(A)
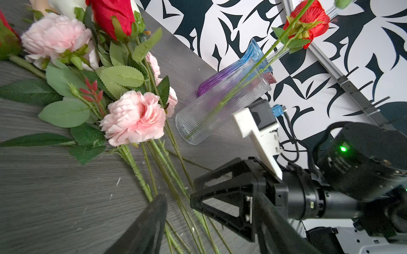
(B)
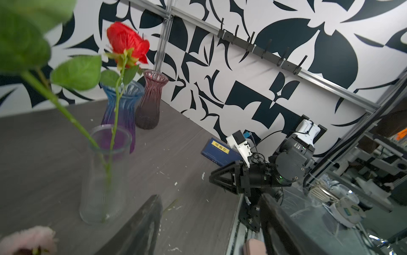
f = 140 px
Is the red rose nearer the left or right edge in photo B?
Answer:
left
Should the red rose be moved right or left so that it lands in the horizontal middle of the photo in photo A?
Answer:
left
